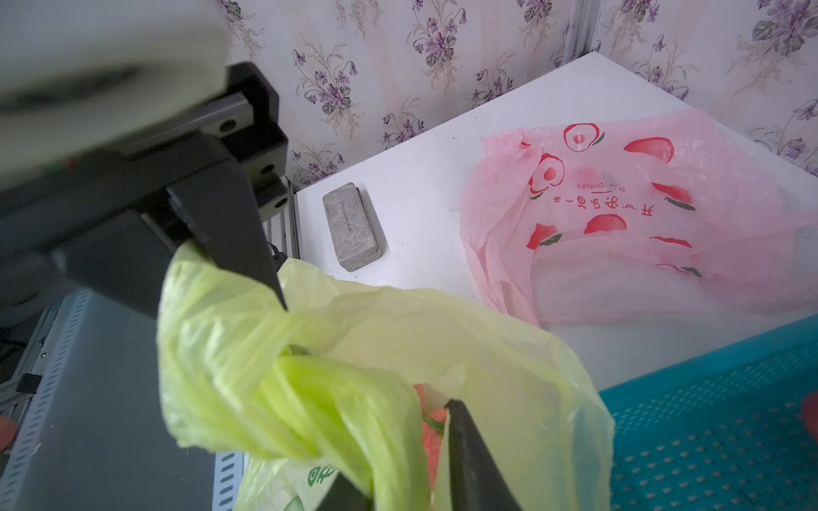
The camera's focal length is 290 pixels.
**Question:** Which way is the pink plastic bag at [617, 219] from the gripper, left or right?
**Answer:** Right.

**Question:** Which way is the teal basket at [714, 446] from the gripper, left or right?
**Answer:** Right.

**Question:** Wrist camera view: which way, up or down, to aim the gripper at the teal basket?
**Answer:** Down.

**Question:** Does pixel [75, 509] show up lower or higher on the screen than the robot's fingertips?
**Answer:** Lower.

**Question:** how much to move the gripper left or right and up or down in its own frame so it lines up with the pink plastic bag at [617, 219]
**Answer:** 28.5 cm to the right and 5.0 cm down.

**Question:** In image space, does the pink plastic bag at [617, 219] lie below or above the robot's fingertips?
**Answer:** Above.

